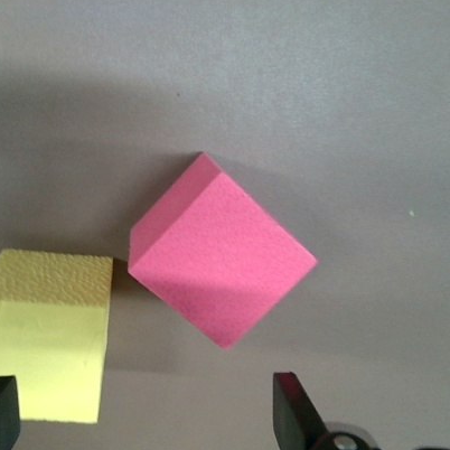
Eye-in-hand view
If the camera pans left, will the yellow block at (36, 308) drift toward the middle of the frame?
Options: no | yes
yes
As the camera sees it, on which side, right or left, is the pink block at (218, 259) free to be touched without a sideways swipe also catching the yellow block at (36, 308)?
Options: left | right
right
